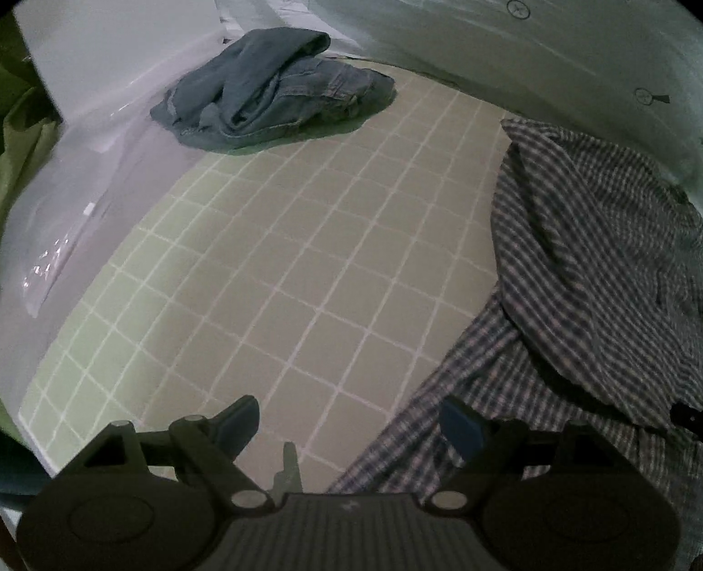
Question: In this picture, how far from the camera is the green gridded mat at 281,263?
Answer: Roughly 268 millimetres.

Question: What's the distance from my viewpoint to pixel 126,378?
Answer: Roughly 214 millimetres.

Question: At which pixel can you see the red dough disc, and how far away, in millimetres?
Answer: No red dough disc visible.

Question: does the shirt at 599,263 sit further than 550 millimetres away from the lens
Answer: No.

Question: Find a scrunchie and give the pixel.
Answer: Not visible.

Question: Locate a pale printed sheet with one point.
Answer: 531,46

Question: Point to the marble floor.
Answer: No marble floor in this image.

